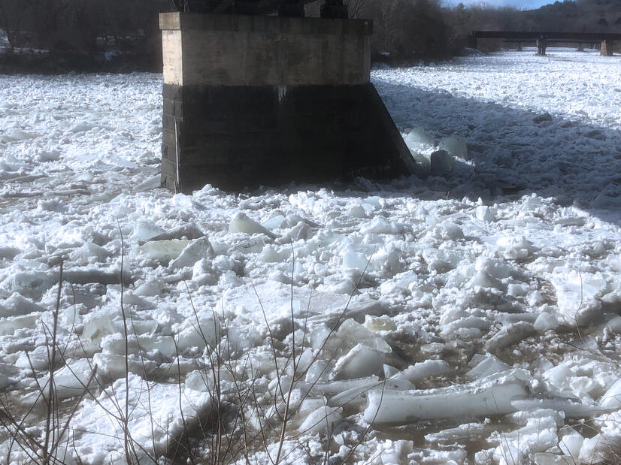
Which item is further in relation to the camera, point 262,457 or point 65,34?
point 65,34

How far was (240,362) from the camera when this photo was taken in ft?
18.1

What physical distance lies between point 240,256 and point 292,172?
469 centimetres

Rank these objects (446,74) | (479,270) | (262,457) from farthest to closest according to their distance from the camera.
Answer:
(446,74) > (479,270) > (262,457)

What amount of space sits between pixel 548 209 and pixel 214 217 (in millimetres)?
4877

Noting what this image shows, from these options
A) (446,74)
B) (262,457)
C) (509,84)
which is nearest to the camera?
(262,457)

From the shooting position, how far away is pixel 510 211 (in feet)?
32.9

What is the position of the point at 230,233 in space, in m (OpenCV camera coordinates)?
(-1.01, 0.01, 8.85)

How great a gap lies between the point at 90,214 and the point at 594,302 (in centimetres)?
667

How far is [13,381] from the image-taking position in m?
5.36

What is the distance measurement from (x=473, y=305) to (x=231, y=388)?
2.71m

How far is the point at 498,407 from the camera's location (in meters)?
4.94

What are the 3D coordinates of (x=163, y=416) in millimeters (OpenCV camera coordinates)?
(-991, 1244, 4797)

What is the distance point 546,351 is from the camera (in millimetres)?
5886

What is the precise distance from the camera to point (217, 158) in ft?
38.9

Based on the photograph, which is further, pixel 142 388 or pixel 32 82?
pixel 32 82

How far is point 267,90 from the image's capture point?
12.3 meters

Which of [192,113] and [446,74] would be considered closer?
[192,113]

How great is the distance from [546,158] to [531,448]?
1010 centimetres

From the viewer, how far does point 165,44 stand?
1270 cm

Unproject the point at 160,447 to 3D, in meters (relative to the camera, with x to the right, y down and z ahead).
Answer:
(-0.94, 1.35, 4.47)

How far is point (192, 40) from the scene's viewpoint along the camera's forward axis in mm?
11810

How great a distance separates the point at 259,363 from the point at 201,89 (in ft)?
24.1
